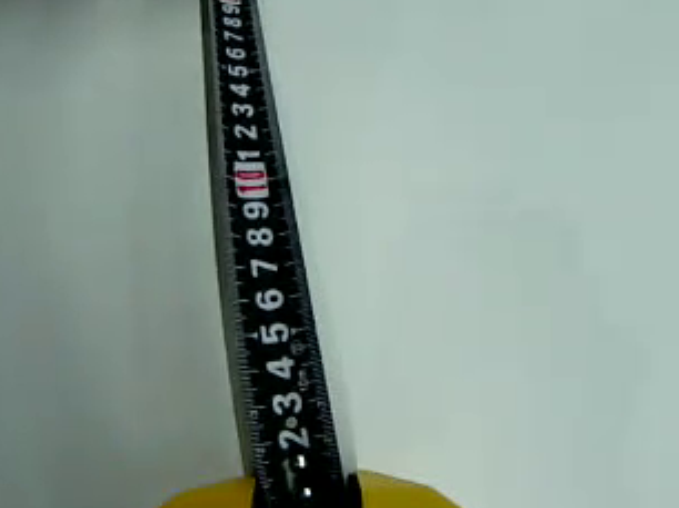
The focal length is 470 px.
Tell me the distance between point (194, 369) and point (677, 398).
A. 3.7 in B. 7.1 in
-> B.
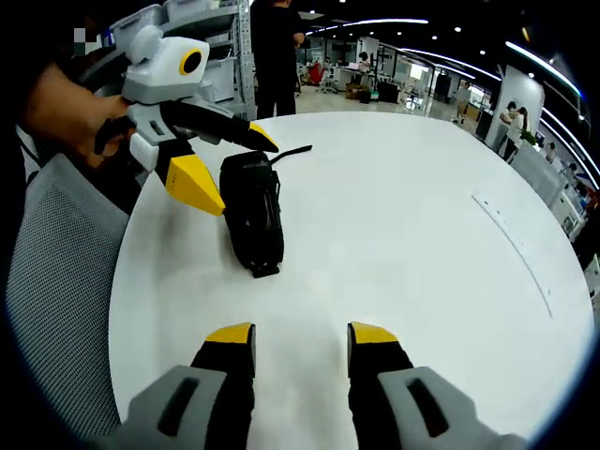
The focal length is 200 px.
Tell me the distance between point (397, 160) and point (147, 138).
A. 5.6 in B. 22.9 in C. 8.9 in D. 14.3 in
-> D.
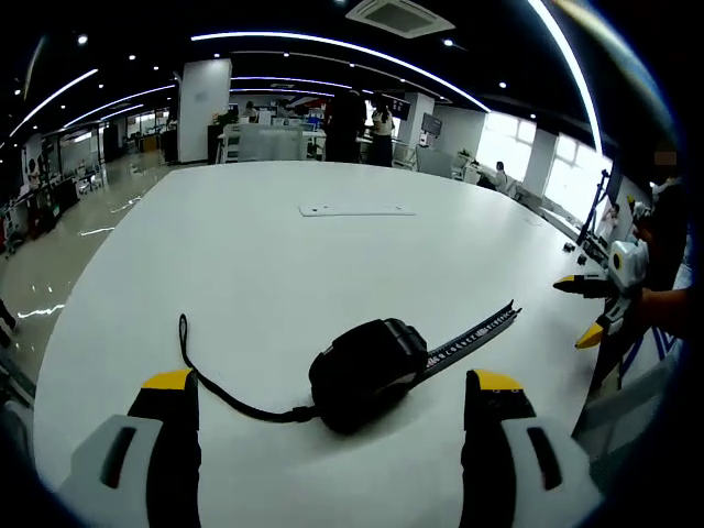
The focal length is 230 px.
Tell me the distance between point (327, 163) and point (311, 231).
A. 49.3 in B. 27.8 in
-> B.
